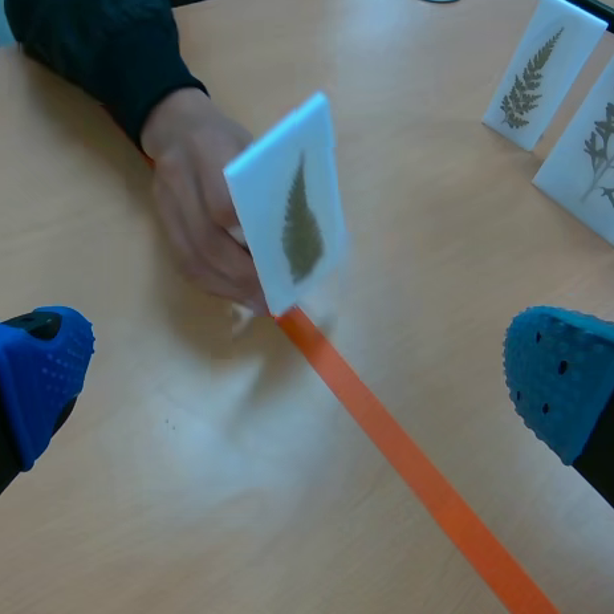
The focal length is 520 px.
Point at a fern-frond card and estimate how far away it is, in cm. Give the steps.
Location: (558, 43)
Opposite edges: (514, 58), (569, 87)
Apparent span = sqrt((569 - 514)**2 + (87 - 58)**2) = 62 px
Actual span ~ 5.2 cm
Depth = focal length * actual span / apparent span = 520 * 5.2 / 62 = 43.6 cm
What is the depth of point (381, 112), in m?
0.48
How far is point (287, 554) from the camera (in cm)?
25.2
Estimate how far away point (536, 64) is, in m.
0.43
